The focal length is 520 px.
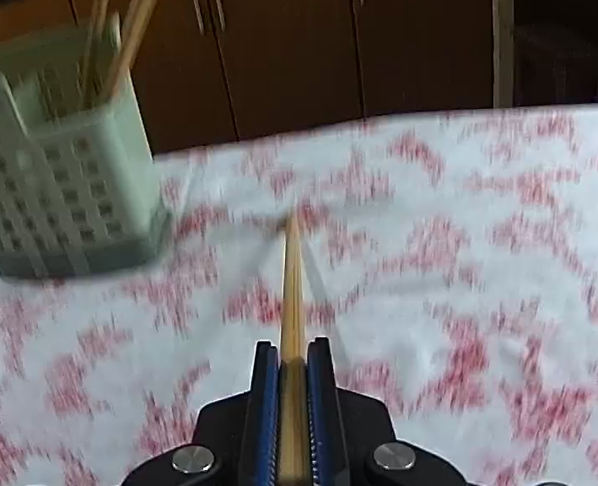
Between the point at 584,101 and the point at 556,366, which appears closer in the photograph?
the point at 556,366

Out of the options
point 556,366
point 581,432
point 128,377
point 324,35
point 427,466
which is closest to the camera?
point 427,466

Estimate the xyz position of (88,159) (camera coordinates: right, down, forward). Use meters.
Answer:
(-0.114, -0.044, 0.263)

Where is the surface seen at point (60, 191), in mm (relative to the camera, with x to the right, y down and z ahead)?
(-135, -28, 272)

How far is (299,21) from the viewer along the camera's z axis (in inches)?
51.17

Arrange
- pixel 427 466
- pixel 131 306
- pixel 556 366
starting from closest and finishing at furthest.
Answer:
pixel 427 466 < pixel 556 366 < pixel 131 306

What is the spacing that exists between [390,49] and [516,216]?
1.19 meters

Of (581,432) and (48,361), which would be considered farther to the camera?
(48,361)

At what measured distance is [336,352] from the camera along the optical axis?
0.24 m

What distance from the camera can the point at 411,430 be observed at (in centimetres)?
20.2

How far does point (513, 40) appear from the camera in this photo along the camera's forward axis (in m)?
1.16

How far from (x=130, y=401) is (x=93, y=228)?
0.11 metres

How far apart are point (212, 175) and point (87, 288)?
0.429 feet

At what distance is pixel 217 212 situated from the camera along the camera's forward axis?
1.141ft

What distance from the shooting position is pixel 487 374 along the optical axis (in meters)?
0.22

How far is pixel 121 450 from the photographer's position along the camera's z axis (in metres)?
0.21

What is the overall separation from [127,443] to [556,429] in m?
0.18

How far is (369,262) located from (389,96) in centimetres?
126.9

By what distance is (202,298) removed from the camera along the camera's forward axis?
28.3cm

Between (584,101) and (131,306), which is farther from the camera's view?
(584,101)

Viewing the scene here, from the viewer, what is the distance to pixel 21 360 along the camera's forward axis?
10.15 inches

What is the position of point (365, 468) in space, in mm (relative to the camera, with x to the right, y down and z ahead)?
(10, 34, 73)

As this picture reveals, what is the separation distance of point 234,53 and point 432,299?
1233mm
